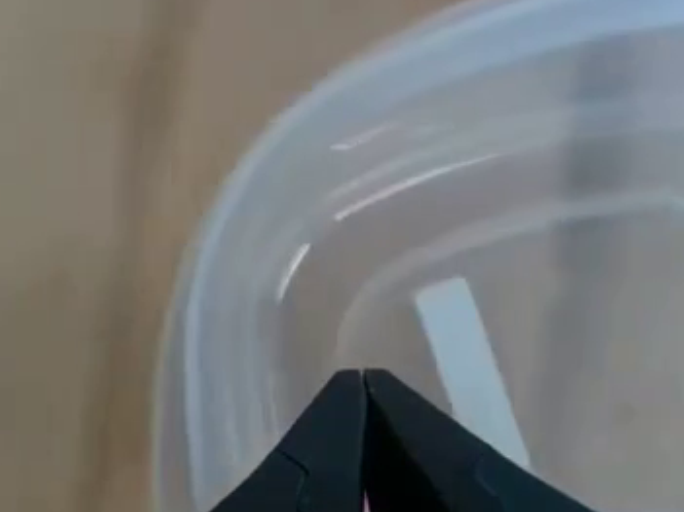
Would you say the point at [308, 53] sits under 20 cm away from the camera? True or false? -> True
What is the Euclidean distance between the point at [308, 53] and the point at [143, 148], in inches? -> 1.6 in
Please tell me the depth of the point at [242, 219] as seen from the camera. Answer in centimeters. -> 13.2 cm
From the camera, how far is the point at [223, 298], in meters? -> 0.131 m
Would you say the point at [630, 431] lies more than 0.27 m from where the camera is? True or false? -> False
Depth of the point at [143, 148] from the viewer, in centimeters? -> 12.9 cm
